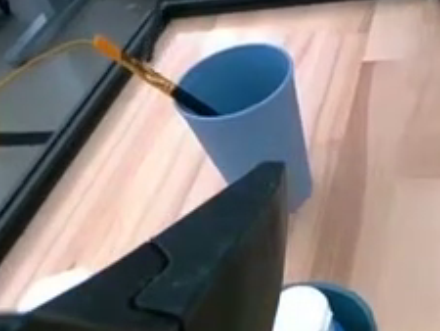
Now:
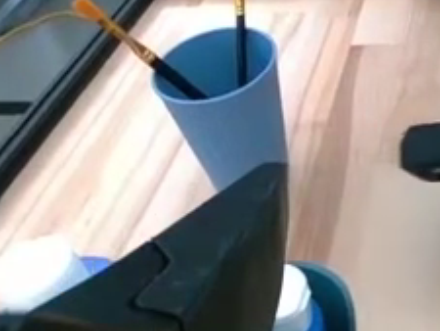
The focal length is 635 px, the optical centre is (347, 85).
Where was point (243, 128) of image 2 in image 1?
[259, 150]
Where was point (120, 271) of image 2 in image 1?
on the gripper
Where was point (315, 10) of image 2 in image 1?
[326, 28]
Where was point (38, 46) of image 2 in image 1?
[56, 75]
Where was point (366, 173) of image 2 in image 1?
[385, 188]
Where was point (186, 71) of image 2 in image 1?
[202, 93]
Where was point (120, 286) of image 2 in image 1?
on the gripper
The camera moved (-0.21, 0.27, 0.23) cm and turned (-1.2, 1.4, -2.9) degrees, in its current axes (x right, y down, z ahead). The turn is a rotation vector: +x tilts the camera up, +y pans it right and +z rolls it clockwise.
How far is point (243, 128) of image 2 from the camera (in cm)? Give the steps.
In image 1: (259, 150)
Lens distortion: small
Without the rotation = (259, 150) rotated by (1.2, -1.4, 2.9) degrees = (240, 132)
Parallax in y = 132 - 128 = 4 px, too small to triangulate
Estimated depth ≈ 40.7 cm
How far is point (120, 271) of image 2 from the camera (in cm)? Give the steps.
In image 1: it moves with the camera, so can't triangulate
Estimated depth ≈ 6.9 cm
